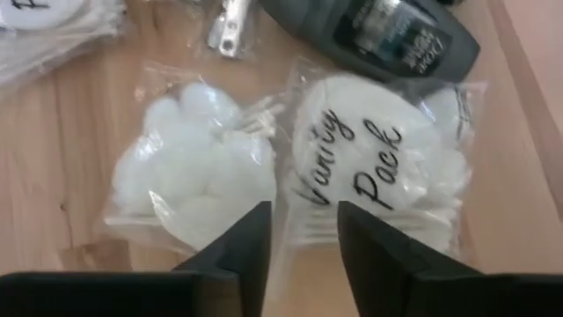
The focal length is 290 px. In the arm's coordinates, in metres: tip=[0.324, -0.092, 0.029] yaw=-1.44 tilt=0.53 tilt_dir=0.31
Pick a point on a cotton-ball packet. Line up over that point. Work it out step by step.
Cotton-ball packet: pixel (190, 176)
Spot straight below the gripper: (310, 210)
Gap right in the picture ≈ -0.052 m
Gap up in the picture ≈ 0.015 m
Picture right, in the arm's axes = (cos(yaw), sin(yaw)) = (cos(-1.44), sin(-1.44)) = (0.130, -0.991)
Picture up, in the arm's axes = (-sin(yaw), cos(yaw)) = (0.991, 0.130)
Move = gap right × picture right + gap up × picture up = -0.052 × (0.130, -0.991) + 0.015 × (0.991, 0.130) = (0.008, 0.053) m
Goal = tip + move = (0.324, -0.092) + (0.008, 0.053) = (0.332, -0.039) m
Distance to move = √(0.008² + 0.053²) = 0.054 m
Lined up before moving (within 0.02 m)? 0.054 ≥ 0.02, so no
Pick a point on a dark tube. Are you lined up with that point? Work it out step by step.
Dark tube: pixel (378, 32)
Spot straight below the gripper: (310, 210)
Gap right in the picture ≈ 0.032 m
Gap up in the picture ≈ 0.079 m
Picture right, in the arm's axes = (cos(yaw), sin(yaw)) = (cos(-1.44), sin(-1.44)) = (0.130, -0.991)
Picture up, in the arm's axes = (-sin(yaw), cos(yaw)) = (0.991, 0.130)
Move = gap right × picture right + gap up × picture up = 0.032 × (0.130, -0.991) + 0.079 × (0.991, 0.130) = (0.082, -0.021) m
Goal = tip + move = (0.324, -0.092) + (0.082, -0.021) = (0.406, -0.113) m
Distance to move = √(0.082² + (-0.021)²) = 0.085 m
Lined up (within 0.02 m)? 0.085 ≥ 0.02, so no
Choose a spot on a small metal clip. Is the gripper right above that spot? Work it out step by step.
Small metal clip: pixel (230, 25)
Spot straight below the gripper: (310, 210)
Gap right in the picture ≈ -0.042 m
Gap up in the picture ≈ 0.102 m
Picture right, in the arm's axes = (cos(yaw), sin(yaw)) = (cos(-1.44), sin(-1.44)) = (0.130, -0.991)
Picture up, in the arm's axes = (-sin(yaw), cos(yaw)) = (0.991, 0.130)
Move = gap right × picture right + gap up × picture up = -0.042 × (0.130, -0.991) + 0.102 × (0.991, 0.130) = (0.096, 0.055) m
Goal = tip + move = (0.324, -0.092) + (0.096, 0.055) = (0.420, -0.037) m
Distance to move = √(0.096² + 0.055²) = 0.111 m
Lined up (within 0.02 m)? 0.111 ≥ 0.02, so no
